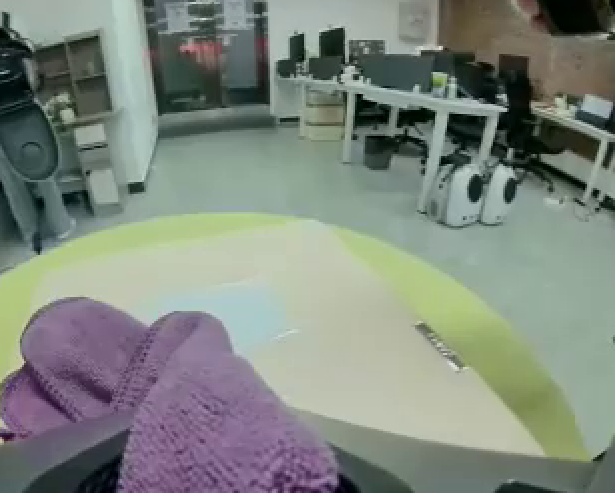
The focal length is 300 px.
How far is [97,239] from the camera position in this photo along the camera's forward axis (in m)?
0.34

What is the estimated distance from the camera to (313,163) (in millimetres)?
3022

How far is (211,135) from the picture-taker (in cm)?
398.6

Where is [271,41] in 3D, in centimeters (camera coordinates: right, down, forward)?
(-38.0, -311.5, 410.1)

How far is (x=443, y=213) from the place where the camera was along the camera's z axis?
6.518 ft

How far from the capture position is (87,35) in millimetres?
1426

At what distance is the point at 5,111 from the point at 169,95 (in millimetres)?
3435

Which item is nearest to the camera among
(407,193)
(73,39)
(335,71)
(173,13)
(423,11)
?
(73,39)

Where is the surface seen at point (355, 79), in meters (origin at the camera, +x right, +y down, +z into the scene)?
(0.503, -1.526, 2.676)

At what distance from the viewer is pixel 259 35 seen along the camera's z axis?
4063mm

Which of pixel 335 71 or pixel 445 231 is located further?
pixel 335 71

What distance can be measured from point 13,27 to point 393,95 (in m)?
2.45

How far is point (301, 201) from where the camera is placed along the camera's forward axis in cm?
225.3

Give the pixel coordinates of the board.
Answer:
(343,325)

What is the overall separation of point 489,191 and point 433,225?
17.43 inches

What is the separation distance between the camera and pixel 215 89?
4.24 m

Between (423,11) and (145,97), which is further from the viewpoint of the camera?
(423,11)

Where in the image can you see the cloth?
(185,433)

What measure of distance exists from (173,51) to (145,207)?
3229 mm
